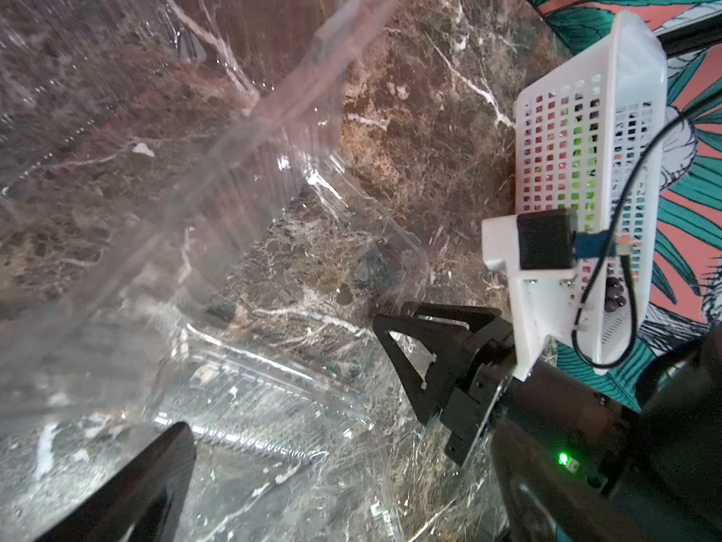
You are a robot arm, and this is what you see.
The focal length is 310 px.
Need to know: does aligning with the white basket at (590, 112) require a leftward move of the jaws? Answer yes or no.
no
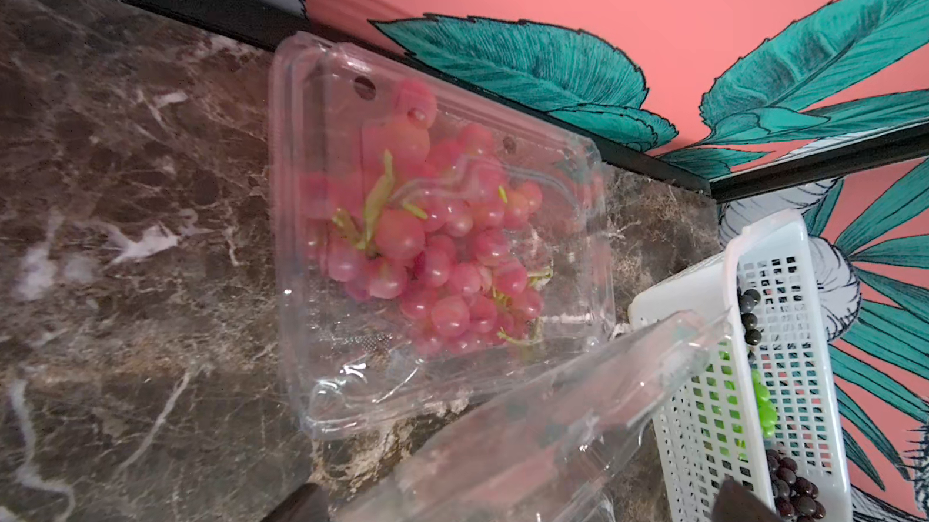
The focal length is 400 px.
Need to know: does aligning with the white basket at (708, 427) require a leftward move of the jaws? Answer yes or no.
no
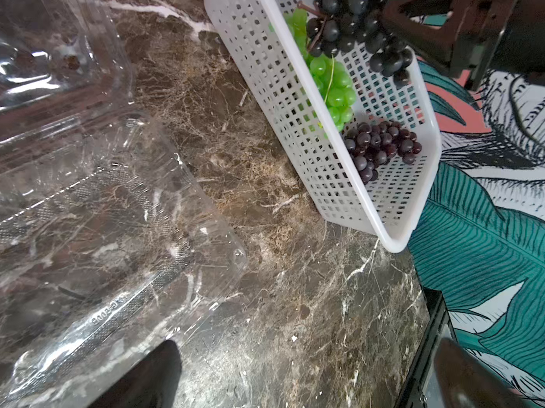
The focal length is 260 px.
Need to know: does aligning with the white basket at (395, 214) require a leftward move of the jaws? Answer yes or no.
no
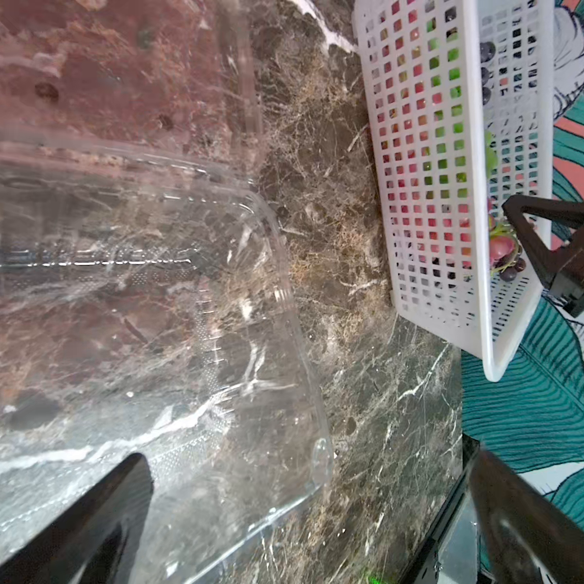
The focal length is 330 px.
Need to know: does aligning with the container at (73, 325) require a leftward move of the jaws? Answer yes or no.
yes
